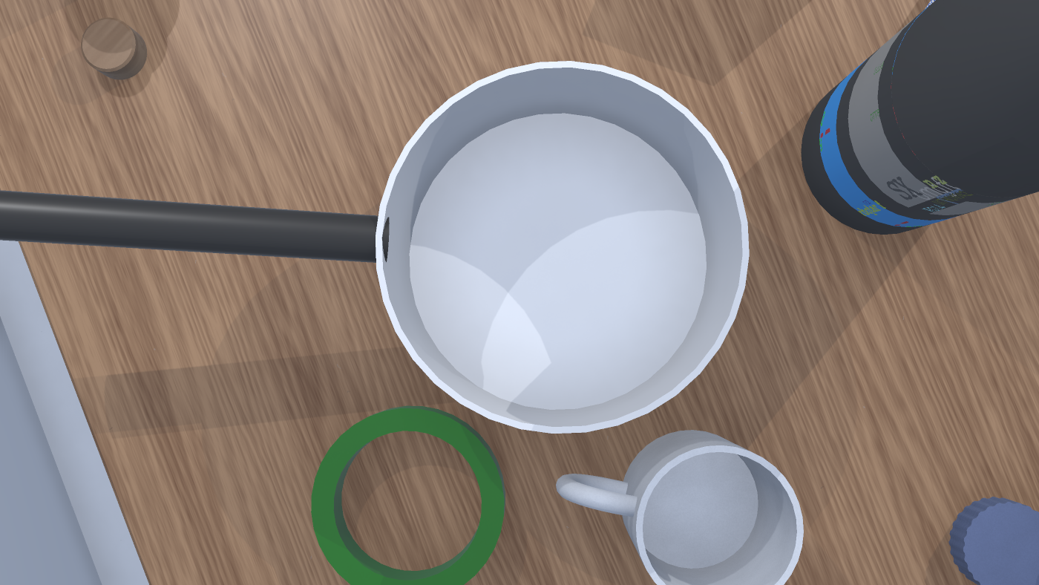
Could you estimate how far the mug near column 701, row 511 is from the camera? Give it in centimetres. Roughly is fine. Digits only.
Answer: 60
Find the distance between the pot near column 507, row 244 and the camera. Give it in centimetres. Roughly is fine. Digits only.
Answer: 61
Give an estimate of the distance between pixel column 41, row 543 and pixel column 713, row 543. Give it in centimetres. Roughly is fine. Digits only.
Answer: 88
Is pixel column 208, row 396 more distant from the camera than 100 cm? (Y/N)
Answer: N
Which one is more distant from the lens: pixel column 41, row 543 or pixel column 571, row 302?
Answer: pixel column 41, row 543
